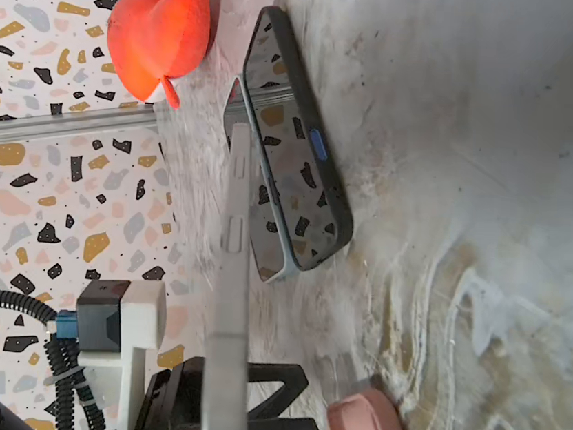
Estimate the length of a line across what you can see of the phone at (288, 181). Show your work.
True span ~ 14.8 cm
Opposite edges: (252, 35), (310, 268)
Span in the image = sqrt((310 - 252)**2 + (268 - 35)**2) = 240 px
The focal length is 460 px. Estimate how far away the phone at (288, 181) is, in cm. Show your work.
Depth = focal length * true span / span in the image = 460 * 14.8 / 240 = 28.4 cm
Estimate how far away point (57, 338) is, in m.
0.25
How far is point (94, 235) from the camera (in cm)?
91.6
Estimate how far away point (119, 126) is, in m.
1.00
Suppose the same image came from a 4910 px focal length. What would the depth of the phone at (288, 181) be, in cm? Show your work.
Depth = focal length * true span / span in the image = 4910 * 14.8 / 240 = 302.8 cm
